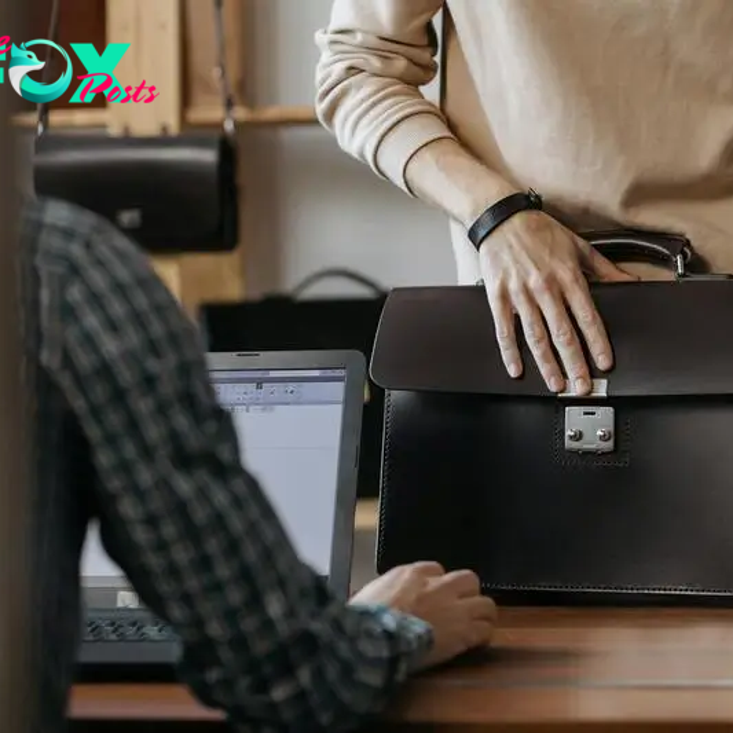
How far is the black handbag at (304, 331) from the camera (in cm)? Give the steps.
Edge pixels: (356, 272), (357, 496)
True size ≈ 30.2 cm
Size in the image = √((357 - 356)² + (496 - 272)²) = 224 px
Focal length ≈ 2970 px
Distance = focal length × true size / size in the image = 2970 × 30.2 / 224 = 400.4 cm
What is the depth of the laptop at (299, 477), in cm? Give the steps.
Edge pixels: (363, 355), (83, 668)
True size ≈ 36.3 cm
Size in the image = √((363 - 83)² + (668 - 355)²) = 420 px
Distance = focal length × true size / size in the image = 2970 × 36.3 / 420 = 256.7 cm
